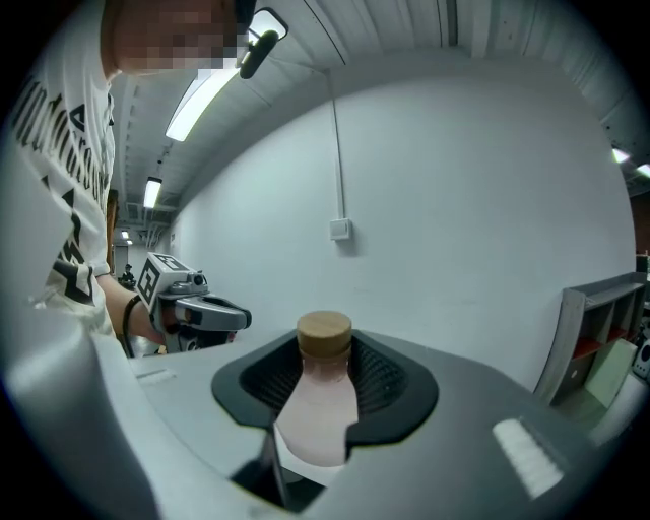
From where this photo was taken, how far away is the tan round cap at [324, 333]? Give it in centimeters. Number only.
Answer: 7.7
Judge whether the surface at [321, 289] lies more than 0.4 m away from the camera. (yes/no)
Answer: yes
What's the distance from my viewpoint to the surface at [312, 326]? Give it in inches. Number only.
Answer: 3.3
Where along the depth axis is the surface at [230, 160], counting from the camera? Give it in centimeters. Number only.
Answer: 123.7
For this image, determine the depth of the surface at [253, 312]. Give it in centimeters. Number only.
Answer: 100.7
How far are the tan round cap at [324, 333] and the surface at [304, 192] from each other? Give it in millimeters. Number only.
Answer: 824
